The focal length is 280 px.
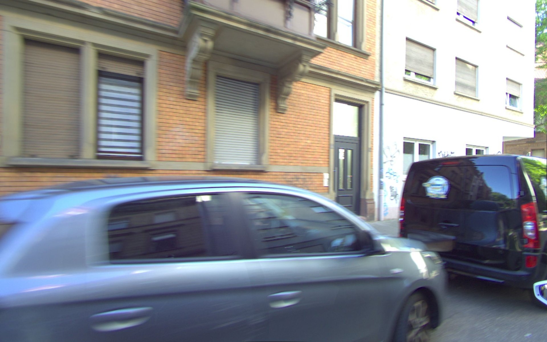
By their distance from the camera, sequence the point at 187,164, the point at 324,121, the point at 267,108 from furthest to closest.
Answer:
the point at 324,121
the point at 267,108
the point at 187,164

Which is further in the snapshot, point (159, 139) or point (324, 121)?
point (324, 121)

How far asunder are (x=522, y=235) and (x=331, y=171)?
16.2 ft

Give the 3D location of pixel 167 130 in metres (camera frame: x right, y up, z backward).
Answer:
(-2.12, 0.80, -5.52)

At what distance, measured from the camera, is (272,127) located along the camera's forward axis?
6707mm

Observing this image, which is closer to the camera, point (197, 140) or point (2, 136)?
point (2, 136)

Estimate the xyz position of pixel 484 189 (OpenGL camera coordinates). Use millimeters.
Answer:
(2446, -179, -3283)

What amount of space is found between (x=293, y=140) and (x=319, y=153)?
862 millimetres

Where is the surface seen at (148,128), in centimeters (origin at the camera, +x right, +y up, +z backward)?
(-240, 81, -529)

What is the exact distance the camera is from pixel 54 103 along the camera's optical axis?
473cm

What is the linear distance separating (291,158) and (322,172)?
1088 millimetres

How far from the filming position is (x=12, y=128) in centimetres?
441

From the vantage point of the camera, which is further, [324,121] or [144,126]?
[324,121]

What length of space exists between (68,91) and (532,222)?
6.88m

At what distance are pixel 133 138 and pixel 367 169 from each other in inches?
244

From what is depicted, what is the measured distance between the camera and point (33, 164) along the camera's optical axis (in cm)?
443

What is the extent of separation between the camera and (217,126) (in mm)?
6203

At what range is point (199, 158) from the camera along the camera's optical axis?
5817mm

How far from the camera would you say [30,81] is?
4.57m

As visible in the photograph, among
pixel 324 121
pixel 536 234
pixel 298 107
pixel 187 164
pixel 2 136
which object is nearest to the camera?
pixel 536 234

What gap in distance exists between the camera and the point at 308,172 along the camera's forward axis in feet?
23.9

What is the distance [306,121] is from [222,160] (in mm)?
2408

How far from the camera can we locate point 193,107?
18.7 ft
